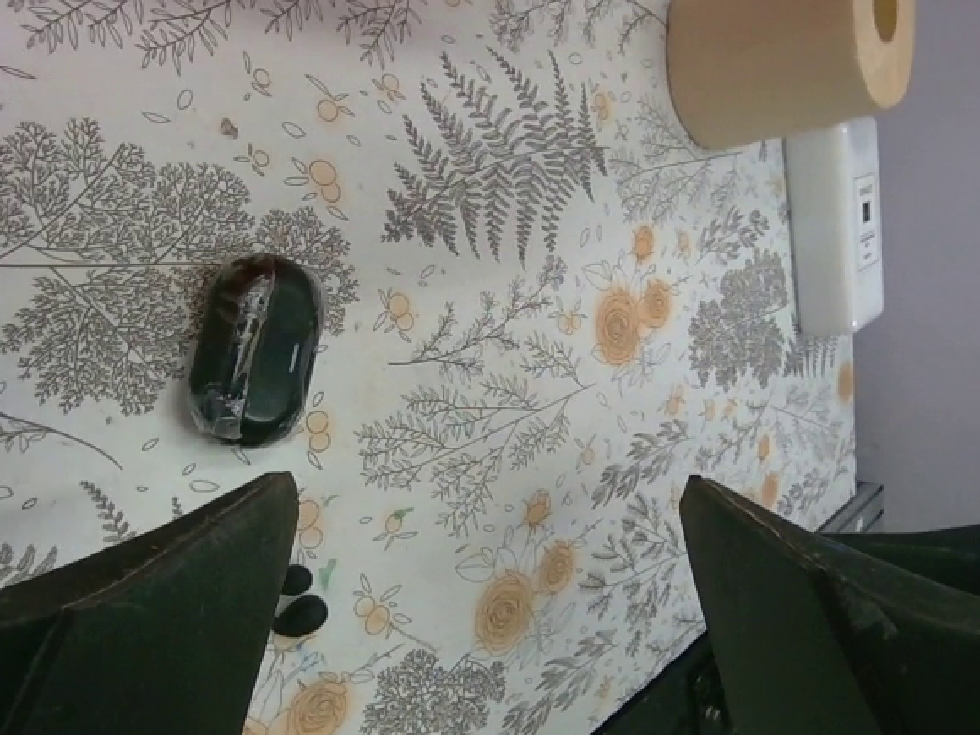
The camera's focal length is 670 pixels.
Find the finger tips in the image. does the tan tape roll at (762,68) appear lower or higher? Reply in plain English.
In the image, the tan tape roll at (762,68) appears higher than the finger tips.

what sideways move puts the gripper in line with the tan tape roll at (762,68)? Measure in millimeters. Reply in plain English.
The left-right offset of the tan tape roll at (762,68) with respect to the end effector is 148 mm right.

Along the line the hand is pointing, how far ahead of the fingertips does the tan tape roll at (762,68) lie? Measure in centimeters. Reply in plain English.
The fingertips would draw level with the tan tape roll at (762,68) after a forward move of 29.9 cm.

